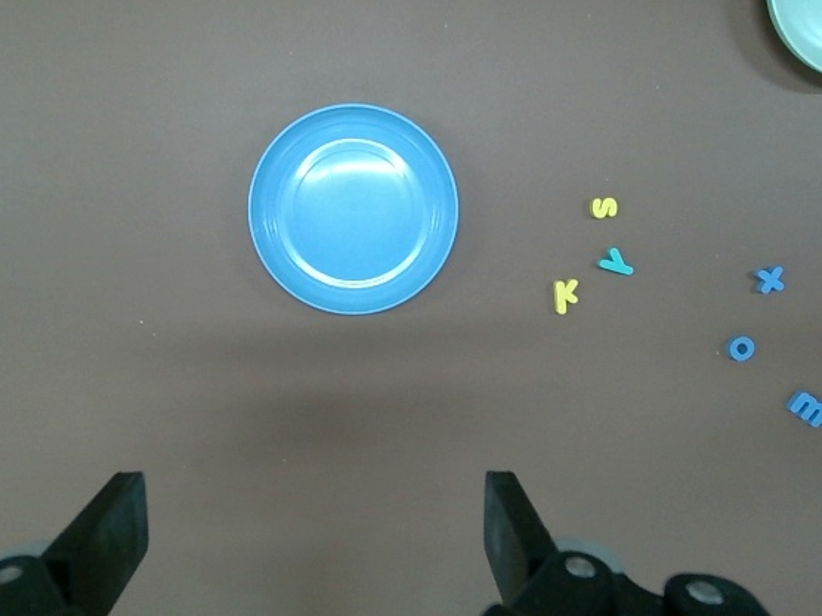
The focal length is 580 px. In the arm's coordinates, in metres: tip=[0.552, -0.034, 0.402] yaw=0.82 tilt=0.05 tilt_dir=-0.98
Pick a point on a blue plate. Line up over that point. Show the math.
Blue plate: pixel (354, 191)
Where the gripper would land: (347, 277)
Error right in the picture ≈ 0.007 m
Error up in the picture ≈ 0.083 m
Picture right, in the arm's axes = (cos(yaw), sin(yaw)) = (cos(0.82), sin(0.82)) = (0.682, 0.731)
Picture up, in the arm's axes = (-sin(yaw), cos(yaw)) = (-0.731, 0.682)
Move = error right · picture right + error up · picture up = 0.007 · (0.682, 0.731) + 0.083 · (-0.731, 0.682) = (-0.056, 0.062) m
Target = tip + move = (0.552, -0.034) + (-0.056, 0.062) = (0.496, 0.028) m
Distance to move = √((-0.056)² + 0.062²) = 0.084 m
Lined up before the move (within 0.02 m)? 0.084 ≥ 0.02, so no
